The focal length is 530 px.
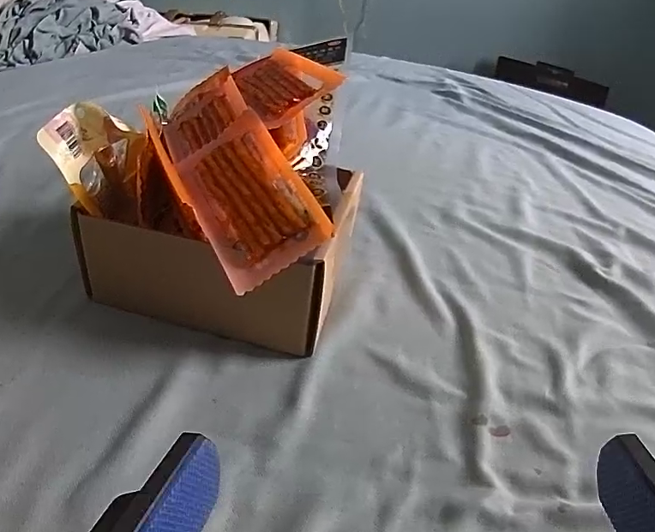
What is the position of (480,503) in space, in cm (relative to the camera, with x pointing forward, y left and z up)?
(26.3, -8.2, -13.2)

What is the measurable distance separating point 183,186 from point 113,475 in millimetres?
172

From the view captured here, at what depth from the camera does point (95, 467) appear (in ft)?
0.84

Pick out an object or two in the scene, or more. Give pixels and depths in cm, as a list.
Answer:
- yellow packet [87,149]: 31.9 cm
- brown cardboard box [204,272]: 32.0 cm
- bed [581,315]: 40.2 cm

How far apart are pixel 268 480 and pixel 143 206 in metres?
0.18

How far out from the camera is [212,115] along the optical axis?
13.96 inches

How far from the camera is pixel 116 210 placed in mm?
343

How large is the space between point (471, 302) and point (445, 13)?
167.7 cm

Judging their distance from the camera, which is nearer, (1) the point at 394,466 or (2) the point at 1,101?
(1) the point at 394,466

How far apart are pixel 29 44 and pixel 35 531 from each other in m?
1.00

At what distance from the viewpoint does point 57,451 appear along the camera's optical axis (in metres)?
0.26

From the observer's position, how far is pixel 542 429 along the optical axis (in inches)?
12.01

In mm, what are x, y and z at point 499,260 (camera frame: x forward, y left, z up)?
(460, -154, 6)

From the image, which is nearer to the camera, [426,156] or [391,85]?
[426,156]

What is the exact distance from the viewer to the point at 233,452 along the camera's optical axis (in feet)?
0.92

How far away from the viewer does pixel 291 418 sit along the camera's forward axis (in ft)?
1.00

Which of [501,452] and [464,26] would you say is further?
[464,26]

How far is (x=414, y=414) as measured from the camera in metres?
0.31
